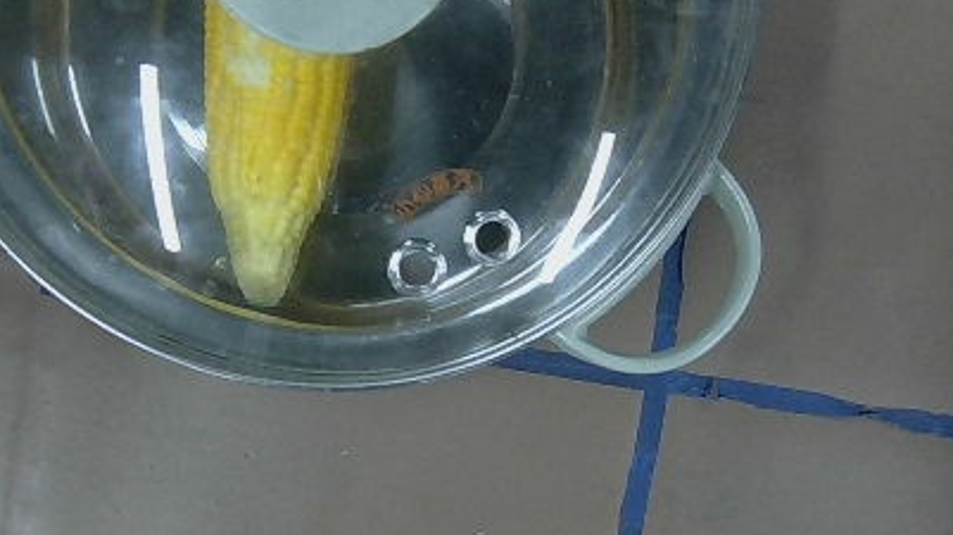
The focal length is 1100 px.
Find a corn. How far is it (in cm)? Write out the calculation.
Position in the image: (276, 101)
Endpoints: (210, 149), (338, 149)
Span in the image = 338 − 210 = 128 px
Physical span ≈ 4.1 cm
Depth = focal length × physical span / span in the image = 1100 × 4.1 / 128 = 35.2 cm
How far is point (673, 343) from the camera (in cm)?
45.5
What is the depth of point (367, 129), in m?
0.401
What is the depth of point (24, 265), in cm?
29.8
